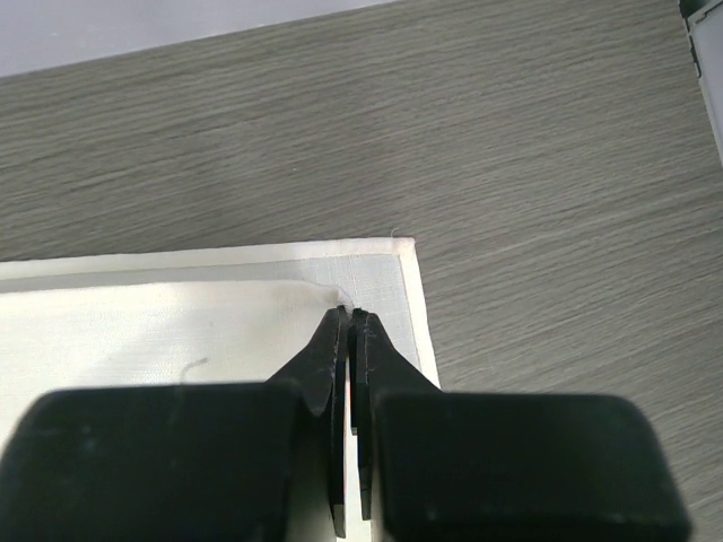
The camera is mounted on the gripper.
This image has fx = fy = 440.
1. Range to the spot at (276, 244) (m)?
The distance from the camera to the spot at (276, 244) is 0.225 meters.
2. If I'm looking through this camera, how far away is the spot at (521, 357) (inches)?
The spot at (521, 357) appears at a camera distance of 9.6 inches.
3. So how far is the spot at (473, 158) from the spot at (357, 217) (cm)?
The segment joining the spot at (473, 158) and the spot at (357, 217) has a length of 7.3 centimeters.
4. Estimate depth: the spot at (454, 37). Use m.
From the lens, the spot at (454, 37) is about 0.245 meters away.
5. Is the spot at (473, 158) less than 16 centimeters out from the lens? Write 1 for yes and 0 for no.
0
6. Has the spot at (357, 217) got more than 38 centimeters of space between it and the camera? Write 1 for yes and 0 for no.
0
